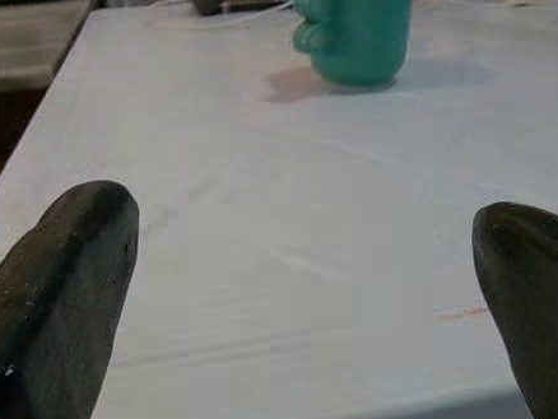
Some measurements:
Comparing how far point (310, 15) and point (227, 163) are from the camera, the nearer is point (227, 163).
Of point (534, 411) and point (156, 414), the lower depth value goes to point (534, 411).
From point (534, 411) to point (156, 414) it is 0.11 m.
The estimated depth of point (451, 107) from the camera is 0.36 m.
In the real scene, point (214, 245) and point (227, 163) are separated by 0.08 m, point to point.
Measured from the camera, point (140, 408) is 0.15 m away.
